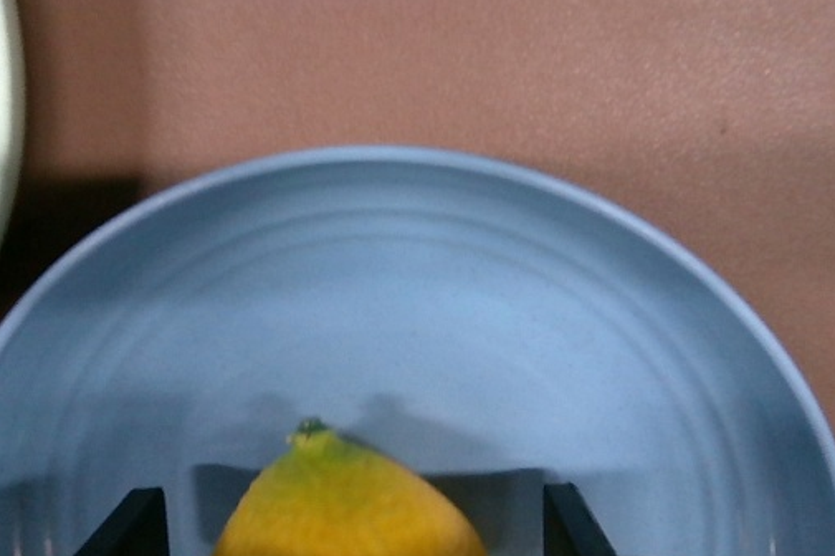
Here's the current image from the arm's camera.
Q: Please state the horizontal and vertical adjustment that aligns the gripper's axis with the blue plate at (529,306). Measure in millimeters. Roughly is fine. Leave out the unit. Positive means right and down.
A: +40, -52
Q: Guess how far the lemon at (349,548) is from the lens. Measure in millimeters. Roughly is fine. Leave out the unit.
A: 114
